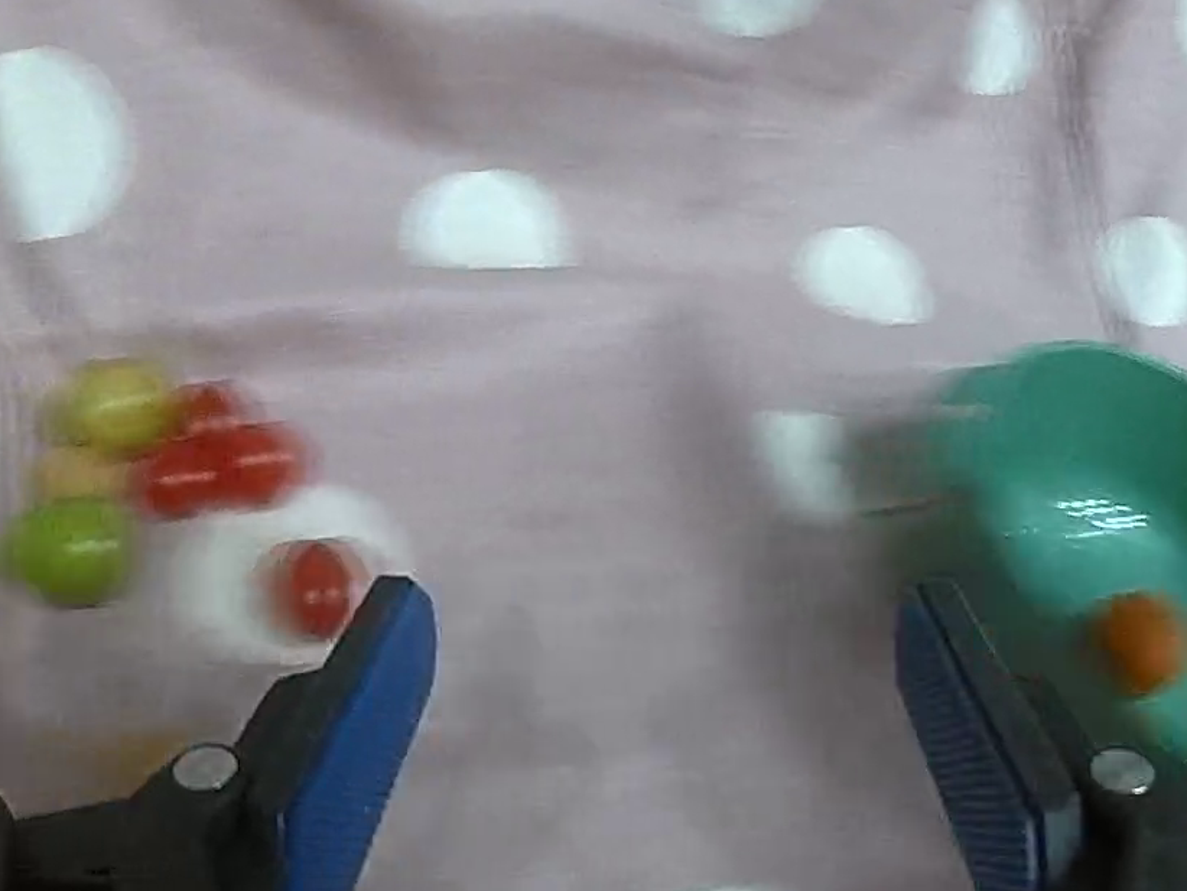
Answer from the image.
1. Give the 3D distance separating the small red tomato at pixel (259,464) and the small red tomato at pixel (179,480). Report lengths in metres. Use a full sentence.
As the crow flies, the small red tomato at pixel (259,464) to the small red tomato at pixel (179,480) is 0.028 metres.
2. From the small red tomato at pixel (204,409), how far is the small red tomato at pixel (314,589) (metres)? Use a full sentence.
The straight-line distance between the small red tomato at pixel (204,409) and the small red tomato at pixel (314,589) is 0.084 metres.
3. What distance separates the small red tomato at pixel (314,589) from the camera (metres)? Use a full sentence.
The small red tomato at pixel (314,589) sits 0.232 metres from the camera.
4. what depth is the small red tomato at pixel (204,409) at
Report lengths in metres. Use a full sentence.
Seen from the camera, the small red tomato at pixel (204,409) lies at a depth of 0.270 metres.
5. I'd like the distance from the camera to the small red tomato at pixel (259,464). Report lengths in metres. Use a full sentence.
From where the picture was taken, the small red tomato at pixel (259,464) is about 0.262 metres away.
